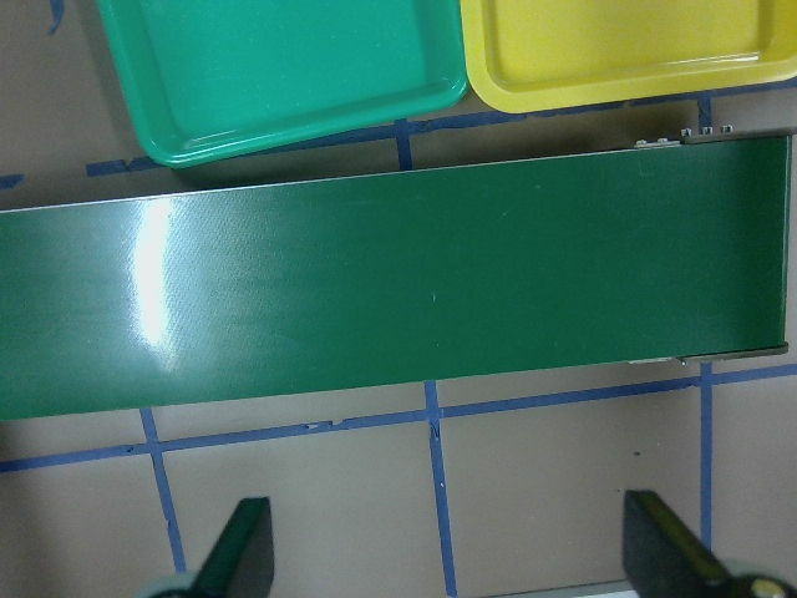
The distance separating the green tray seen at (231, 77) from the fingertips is thirty-nine centimetres.
